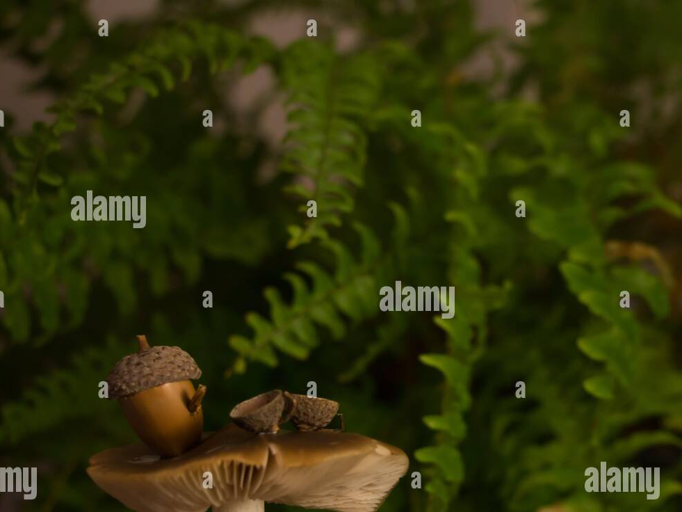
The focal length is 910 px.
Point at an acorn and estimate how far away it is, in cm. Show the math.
Position in the image: (160, 396)
Opposite edges: (137, 336), (184, 451)
Apparent span = sqrt((184 - 137)^2 + (451 - 336)^2) = 124 px
Physical span ≈ 2.7 cm
Distance = focal length * physical span / apparent span = 910 * 2.7 / 124 = 19.8 cm
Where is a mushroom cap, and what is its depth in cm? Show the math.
Position in the image: (255, 473)
Opposite edges: (92, 478), (407, 465)
Apparent span = sqrt((407 - 92)^2 + (478 - 465)^2) = 315 px
Physical span ≈ 7.0 cm
Distance = focal length * physical span / apparent span = 910 * 7.0 / 315 = 20.2 cm
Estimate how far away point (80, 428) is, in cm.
31.2
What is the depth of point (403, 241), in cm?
29.2
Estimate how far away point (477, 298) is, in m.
0.276
